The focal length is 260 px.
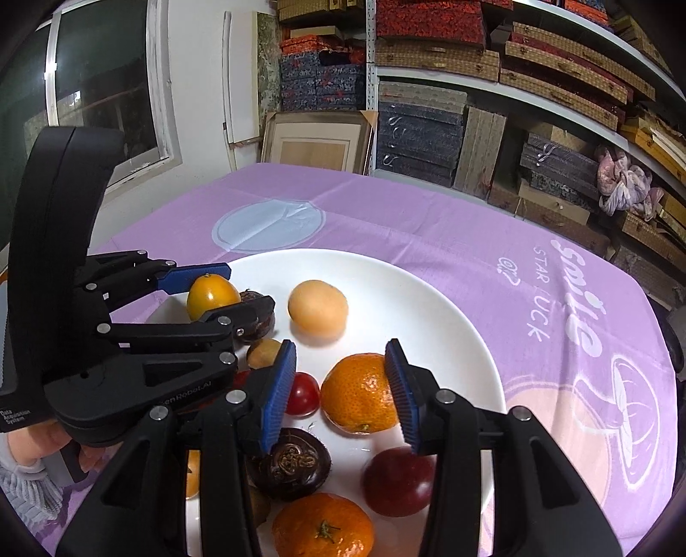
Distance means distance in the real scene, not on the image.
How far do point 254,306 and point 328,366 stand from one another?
6.9 cm

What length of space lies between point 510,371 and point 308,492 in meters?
0.17

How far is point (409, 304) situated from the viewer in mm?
199

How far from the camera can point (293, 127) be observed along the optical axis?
1186mm

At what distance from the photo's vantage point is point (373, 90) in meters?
0.96

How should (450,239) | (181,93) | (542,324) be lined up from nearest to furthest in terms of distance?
(542,324) < (450,239) < (181,93)

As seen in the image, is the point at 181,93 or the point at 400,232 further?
the point at 181,93

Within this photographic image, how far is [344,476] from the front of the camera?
12.0 centimetres

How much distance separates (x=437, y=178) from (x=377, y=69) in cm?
58.6

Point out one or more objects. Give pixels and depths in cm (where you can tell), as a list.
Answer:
- dark wrinkled fruit (296, 463): 10.8 cm
- grey sleeve (26, 493)
- pale peach-coloured fruit (317, 311): 17.7 cm
- tangerine (360, 392): 11.8 cm
- cherry tomato (302, 394): 13.9 cm
- plate (407, 291): 20.1 cm

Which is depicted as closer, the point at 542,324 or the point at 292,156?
the point at 542,324

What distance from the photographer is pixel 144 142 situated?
35.49 inches

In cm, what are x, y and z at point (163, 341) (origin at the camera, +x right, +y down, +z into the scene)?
(-7.6, 2.6, 9.4)

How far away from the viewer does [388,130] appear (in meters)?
1.06

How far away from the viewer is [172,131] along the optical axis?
37.36 inches

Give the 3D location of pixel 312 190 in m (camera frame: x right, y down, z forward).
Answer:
(-0.046, -0.162, 0.443)

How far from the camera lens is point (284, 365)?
0.10 metres

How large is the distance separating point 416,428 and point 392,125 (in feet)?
4.11
